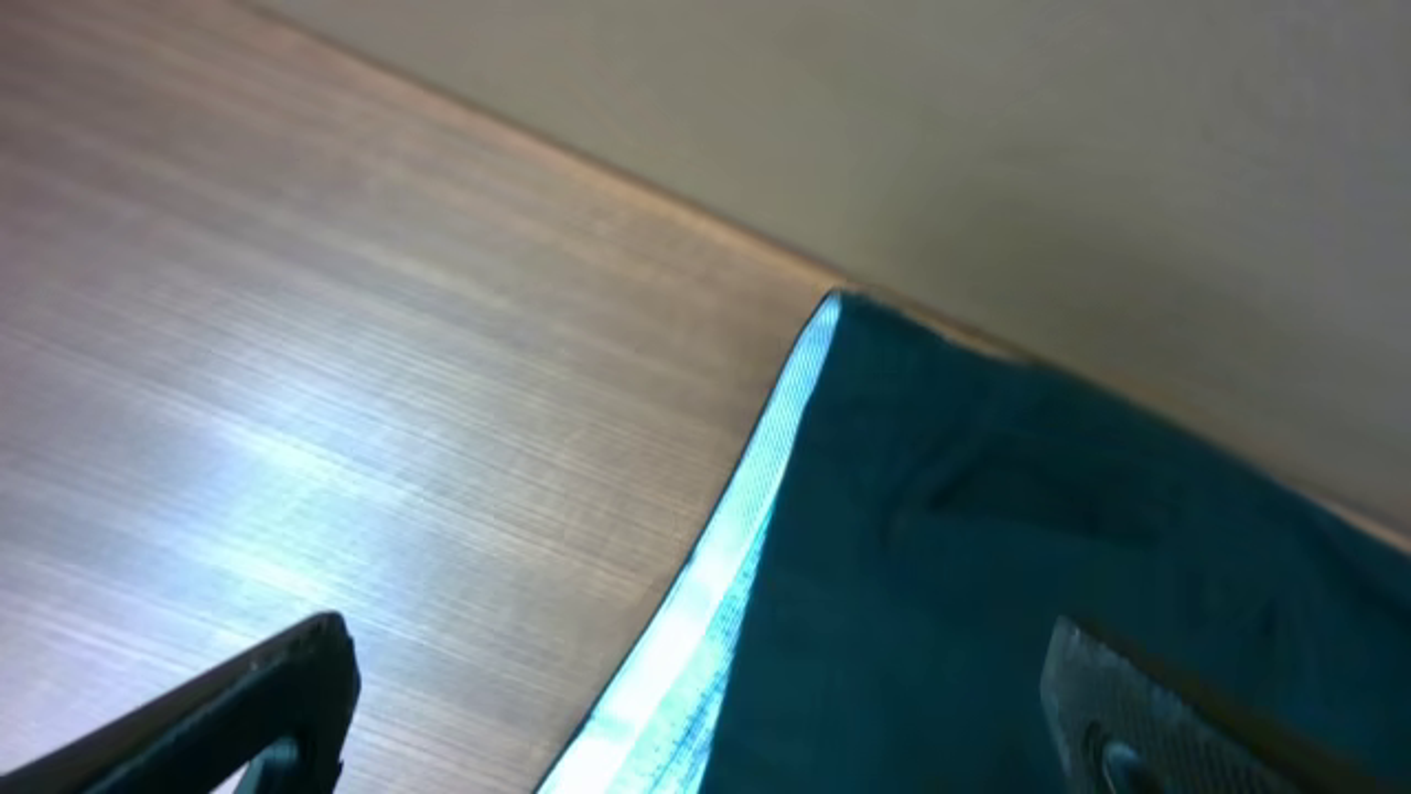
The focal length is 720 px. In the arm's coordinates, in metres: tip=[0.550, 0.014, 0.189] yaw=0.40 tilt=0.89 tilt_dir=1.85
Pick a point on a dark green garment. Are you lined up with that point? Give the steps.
Dark green garment: at (997, 506)
Going straight down, the gripper lands at: (624, 695)
Error right in the image: about 0.165 m
Error up in the image: about 0.081 m
Image right, in the arm's axes = (cos(yaw), sin(yaw)) = (cos(0.40), sin(0.40)) = (0.921, 0.389)
Image up, in the arm's axes = (-sin(yaw), cos(yaw)) = (-0.389, 0.921)
Move = error right * image right + error up * image up = 0.165 * (0.921, 0.389) + 0.081 * (-0.389, 0.921) = (0.120, 0.139) m
Target = tip + move = (0.550, 0.014) + (0.120, 0.139) = (0.670, 0.153) m
Length of the move = sqrt(0.120^2 + 0.139^2) = 0.184 m
Lined up (within 0.02 m)? 0.184 >= 0.02, so no
